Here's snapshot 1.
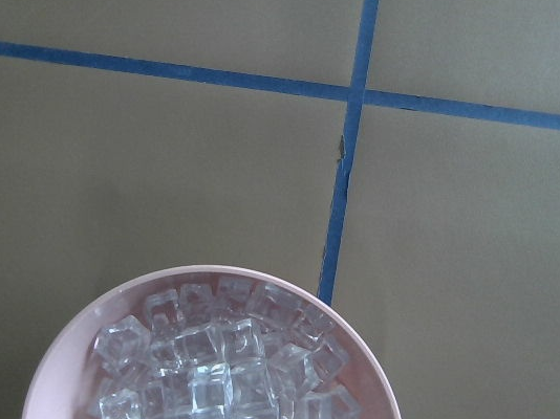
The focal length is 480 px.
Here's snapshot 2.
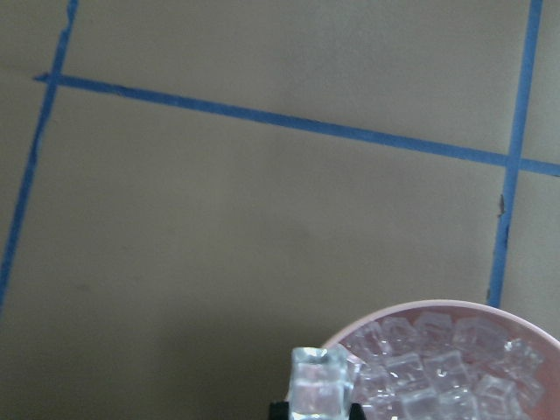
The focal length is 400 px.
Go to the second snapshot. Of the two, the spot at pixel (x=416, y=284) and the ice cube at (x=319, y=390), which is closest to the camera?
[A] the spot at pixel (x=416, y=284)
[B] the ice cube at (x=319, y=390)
B

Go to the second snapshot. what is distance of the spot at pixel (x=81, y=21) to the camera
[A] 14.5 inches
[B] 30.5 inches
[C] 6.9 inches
A

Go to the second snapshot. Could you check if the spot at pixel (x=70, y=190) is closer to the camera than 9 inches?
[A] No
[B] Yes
A

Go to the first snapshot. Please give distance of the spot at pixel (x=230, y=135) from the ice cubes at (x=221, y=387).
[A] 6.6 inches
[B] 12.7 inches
A

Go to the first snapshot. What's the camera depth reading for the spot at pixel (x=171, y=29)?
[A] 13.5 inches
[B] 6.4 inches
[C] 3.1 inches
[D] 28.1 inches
A

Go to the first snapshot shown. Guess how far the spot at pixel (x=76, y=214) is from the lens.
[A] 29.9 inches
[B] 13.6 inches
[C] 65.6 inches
B

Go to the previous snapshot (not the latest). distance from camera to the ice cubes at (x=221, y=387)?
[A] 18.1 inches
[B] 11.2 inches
B

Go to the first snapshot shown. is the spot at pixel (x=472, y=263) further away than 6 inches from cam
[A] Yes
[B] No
A

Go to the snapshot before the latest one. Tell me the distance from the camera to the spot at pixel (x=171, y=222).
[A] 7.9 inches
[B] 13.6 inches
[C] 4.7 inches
B

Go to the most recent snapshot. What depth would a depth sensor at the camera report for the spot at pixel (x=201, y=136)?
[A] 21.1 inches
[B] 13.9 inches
B

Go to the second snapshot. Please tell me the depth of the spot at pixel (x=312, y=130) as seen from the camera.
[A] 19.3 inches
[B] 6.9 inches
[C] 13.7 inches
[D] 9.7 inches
C

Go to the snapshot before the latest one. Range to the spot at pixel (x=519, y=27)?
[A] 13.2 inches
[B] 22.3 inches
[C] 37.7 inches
A

